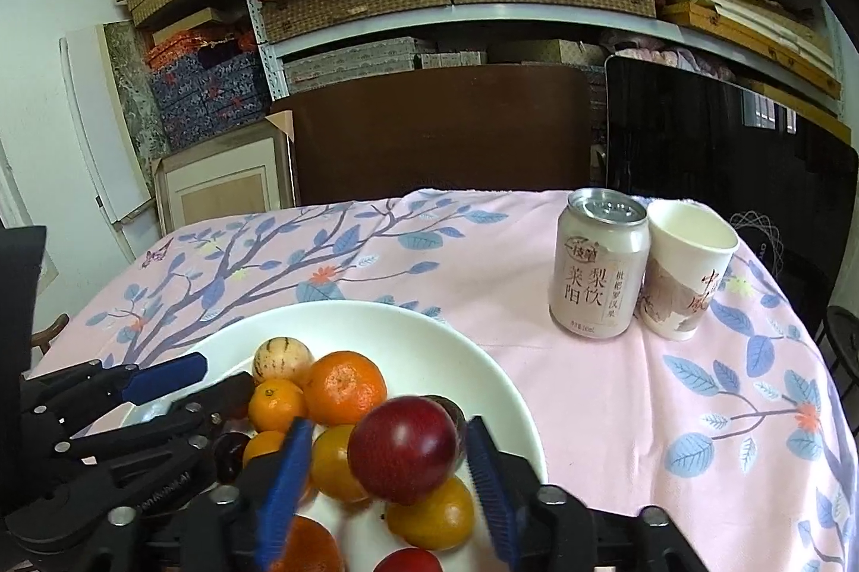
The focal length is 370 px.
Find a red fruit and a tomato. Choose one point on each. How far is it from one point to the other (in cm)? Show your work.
Red fruit: at (403, 448), depth ≈ 11.4 cm
Tomato: at (409, 571), depth ≈ 11.8 cm
Offset across the image ≈ 5.4 cm
Depth offset = 11.8 − 11.4 = 0.4 cm
Distance = √(offset across the image² + depth offset²) = √(5.4² + 0.4²) = 5.4 cm
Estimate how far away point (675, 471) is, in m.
0.142
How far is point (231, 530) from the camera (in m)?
0.068
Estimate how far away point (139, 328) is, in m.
0.340
